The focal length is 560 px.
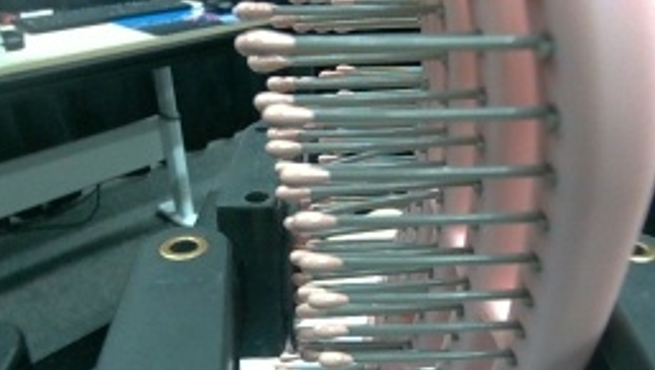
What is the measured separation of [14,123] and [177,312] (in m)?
1.935

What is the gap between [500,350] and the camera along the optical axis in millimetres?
72

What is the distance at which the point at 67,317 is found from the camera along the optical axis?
151.8 centimetres

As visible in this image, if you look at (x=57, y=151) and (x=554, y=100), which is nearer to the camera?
(x=554, y=100)

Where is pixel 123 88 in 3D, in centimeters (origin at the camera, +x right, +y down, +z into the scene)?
(-70.3, -33.5, 192.4)

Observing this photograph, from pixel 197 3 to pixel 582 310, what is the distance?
5.511ft

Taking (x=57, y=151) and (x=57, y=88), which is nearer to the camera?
(x=57, y=88)

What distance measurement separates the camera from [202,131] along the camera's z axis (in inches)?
93.24

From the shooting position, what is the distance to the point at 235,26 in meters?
1.288

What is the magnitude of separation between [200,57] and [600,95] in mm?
1199

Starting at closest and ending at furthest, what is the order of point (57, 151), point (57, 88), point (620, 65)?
point (620, 65) < point (57, 88) < point (57, 151)

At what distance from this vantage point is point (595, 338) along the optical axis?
0.065 metres

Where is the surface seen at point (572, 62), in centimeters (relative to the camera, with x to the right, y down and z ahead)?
(2.3, -1.2, 5.2)

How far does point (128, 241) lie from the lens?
1866 millimetres

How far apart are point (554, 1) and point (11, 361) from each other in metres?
0.066

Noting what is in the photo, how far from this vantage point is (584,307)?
0.062 meters

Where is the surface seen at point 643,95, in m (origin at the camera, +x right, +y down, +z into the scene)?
(0.030, -0.008, 0.051)

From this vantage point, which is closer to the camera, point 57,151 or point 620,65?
point 620,65

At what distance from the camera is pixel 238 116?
97.23 inches

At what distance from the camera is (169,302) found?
6.5 centimetres

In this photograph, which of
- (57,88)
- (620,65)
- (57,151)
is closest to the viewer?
(620,65)
